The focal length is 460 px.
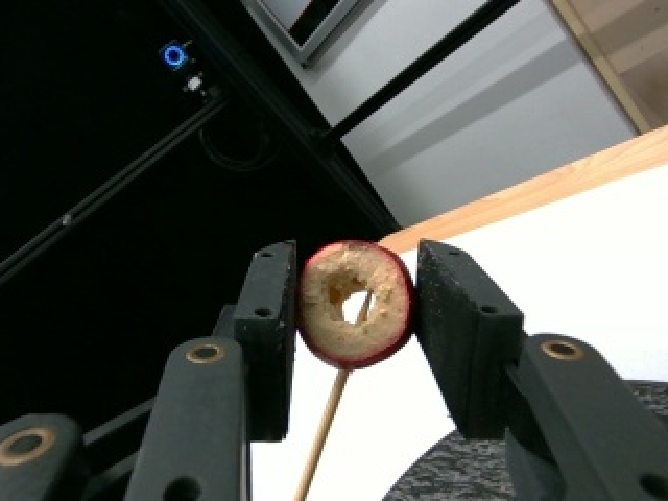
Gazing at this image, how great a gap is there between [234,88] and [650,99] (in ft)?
4.053

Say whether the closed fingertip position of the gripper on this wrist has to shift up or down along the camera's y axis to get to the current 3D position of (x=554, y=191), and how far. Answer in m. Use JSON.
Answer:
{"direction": "up", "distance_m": 0.059}

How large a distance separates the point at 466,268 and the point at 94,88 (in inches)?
55.46

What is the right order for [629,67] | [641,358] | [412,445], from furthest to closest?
1. [629,67]
2. [412,445]
3. [641,358]

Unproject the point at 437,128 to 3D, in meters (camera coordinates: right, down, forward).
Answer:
(0.371, -0.439, 1.641)

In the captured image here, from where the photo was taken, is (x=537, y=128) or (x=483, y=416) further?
(x=537, y=128)

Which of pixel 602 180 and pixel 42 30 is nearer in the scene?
pixel 602 180

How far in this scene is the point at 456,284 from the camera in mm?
80

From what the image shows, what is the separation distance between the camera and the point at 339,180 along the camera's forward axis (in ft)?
5.000

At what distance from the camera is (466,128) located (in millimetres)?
1581

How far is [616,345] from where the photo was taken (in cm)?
22.6

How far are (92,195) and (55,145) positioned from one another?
15.8 cm

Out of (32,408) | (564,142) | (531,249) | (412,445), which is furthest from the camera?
(564,142)

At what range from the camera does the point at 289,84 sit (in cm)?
150.4

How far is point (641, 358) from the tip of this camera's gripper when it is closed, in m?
0.174

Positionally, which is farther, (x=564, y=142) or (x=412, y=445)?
(x=564, y=142)

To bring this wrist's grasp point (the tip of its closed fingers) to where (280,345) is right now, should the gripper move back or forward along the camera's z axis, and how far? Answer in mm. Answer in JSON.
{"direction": "back", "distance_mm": 41}

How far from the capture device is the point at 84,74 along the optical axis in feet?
3.996

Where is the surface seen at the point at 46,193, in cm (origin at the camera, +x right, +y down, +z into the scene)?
(-71.6, -14.3, 110.4)

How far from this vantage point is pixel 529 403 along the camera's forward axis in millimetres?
65

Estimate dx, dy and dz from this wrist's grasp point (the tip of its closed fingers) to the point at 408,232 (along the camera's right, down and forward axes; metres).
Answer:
(0.092, -0.030, 0.488)

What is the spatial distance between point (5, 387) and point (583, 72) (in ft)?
5.566

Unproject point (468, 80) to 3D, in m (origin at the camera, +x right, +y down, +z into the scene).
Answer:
(0.438, -0.555, 1.487)

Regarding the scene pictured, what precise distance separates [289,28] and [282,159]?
0.480 metres

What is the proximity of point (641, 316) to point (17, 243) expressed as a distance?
3.998 feet

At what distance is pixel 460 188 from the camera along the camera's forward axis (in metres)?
1.729

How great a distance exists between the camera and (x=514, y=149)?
1.534 m
